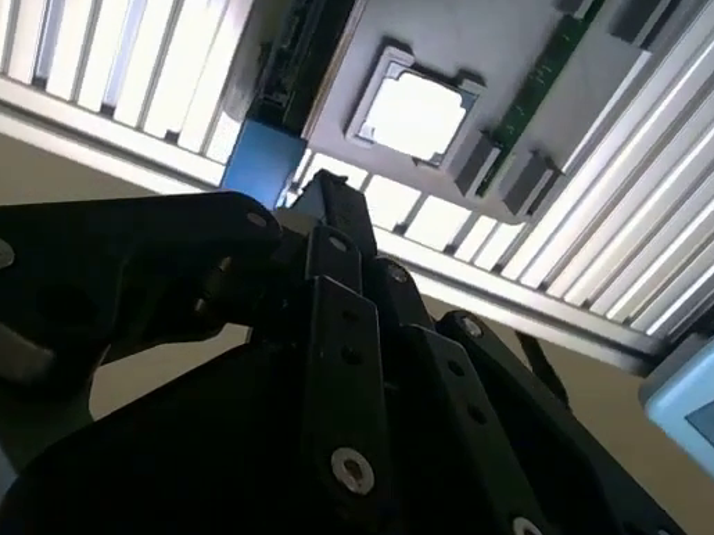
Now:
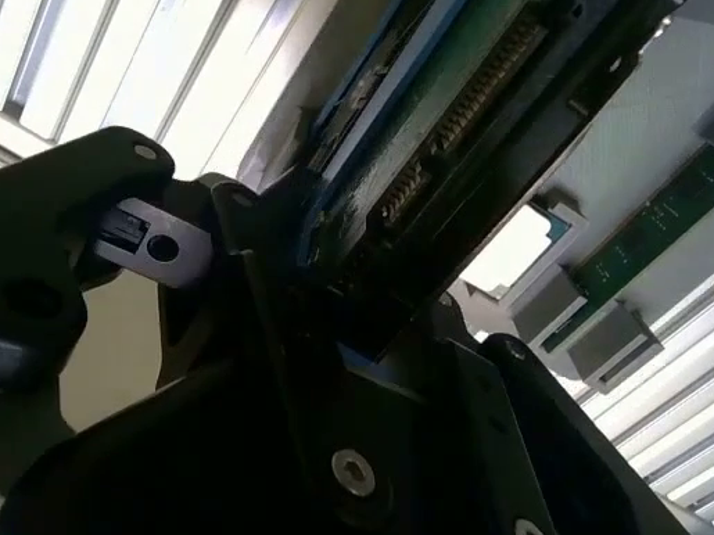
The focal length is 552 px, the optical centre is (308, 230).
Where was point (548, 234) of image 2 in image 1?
[461, 105]
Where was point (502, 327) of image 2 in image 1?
[445, 188]
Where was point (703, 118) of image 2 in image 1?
out of view
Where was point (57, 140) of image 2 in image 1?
[76, 101]
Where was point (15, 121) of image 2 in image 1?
[41, 91]
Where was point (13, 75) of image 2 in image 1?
[36, 54]
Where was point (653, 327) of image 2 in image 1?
[562, 168]
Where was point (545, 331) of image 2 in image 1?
[476, 181]
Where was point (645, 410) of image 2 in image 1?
[574, 241]
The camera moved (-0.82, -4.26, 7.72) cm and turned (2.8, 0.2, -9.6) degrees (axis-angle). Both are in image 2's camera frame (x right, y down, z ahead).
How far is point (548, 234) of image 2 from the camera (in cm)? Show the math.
Same point in image 1: (461, 105)
Lens distortion: small
Corrected for the turn = (461, 105) rotated by (-2.8, -0.2, 9.6) degrees = (474, 160)
Disparity in x = 474 - 548 = -74 px
Pixels from centre = 474 - 308 = 166 px
Depth = (focal length * move right - pixels from centre * move ahead) / disparity = (552 * (-0.82) - 166 * 7.72) / (-74) = (-452.64 - 1281.52) / (-74) = -1734.16 / (-74) = 23.4 cm
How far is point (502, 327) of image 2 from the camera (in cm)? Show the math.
Same point in image 1: (445, 188)
Lens distortion: small
Corrected for the turn = (445, 188) rotated by (-2.8, -0.2, 9.6) degrees = (446, 238)
Disparity in y = 238 - 327 = -89 px
Pixels from centre = 238 - 230 = 8 px
Depth = (focal length * move down - pixels from centre * move ahead) / disparity = (552 * (-4.26) - 8 * 7.72) / (-89) = (-2351.52 - 61.76) / (-89) = -2413.28 / (-89) = 27.1 cm
